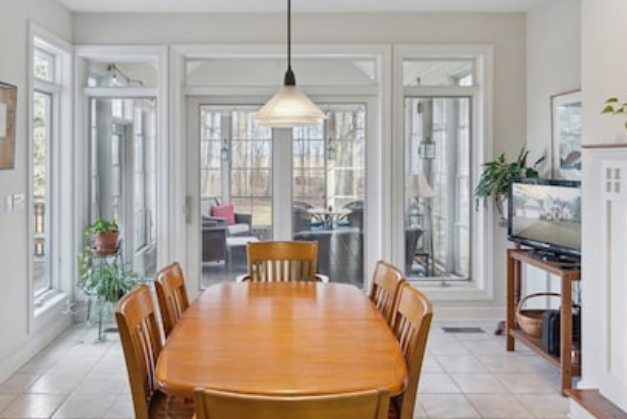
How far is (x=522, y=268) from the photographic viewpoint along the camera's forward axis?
14.8 feet

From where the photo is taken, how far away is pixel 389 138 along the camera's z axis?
450cm

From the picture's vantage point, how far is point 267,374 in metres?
1.72

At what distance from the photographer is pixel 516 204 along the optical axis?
3959mm

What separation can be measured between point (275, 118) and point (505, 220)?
2772mm

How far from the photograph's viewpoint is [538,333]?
364cm

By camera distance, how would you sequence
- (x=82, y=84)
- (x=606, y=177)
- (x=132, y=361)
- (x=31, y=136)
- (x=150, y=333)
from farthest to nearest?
(x=82, y=84), (x=31, y=136), (x=606, y=177), (x=150, y=333), (x=132, y=361)

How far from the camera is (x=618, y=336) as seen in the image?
2.84 metres

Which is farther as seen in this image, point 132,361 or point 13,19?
point 13,19

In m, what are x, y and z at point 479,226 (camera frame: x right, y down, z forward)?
(1.45, 0.14, 4.74)

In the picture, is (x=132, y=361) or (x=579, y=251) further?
(x=579, y=251)

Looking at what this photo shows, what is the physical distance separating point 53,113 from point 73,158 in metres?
0.40

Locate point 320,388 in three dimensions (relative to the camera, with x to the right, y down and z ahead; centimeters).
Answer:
(2, 53, 161)

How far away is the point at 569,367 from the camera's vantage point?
128 inches

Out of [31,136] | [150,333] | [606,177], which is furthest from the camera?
[31,136]

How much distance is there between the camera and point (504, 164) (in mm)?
4280

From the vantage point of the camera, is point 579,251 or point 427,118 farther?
point 427,118

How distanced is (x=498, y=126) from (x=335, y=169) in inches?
56.4

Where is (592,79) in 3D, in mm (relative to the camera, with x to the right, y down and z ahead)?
(1548, -729, 2984)

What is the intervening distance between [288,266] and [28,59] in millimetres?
2319

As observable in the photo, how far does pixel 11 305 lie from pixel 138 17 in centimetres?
249

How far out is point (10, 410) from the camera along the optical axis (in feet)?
9.70

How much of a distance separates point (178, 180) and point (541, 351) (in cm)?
298
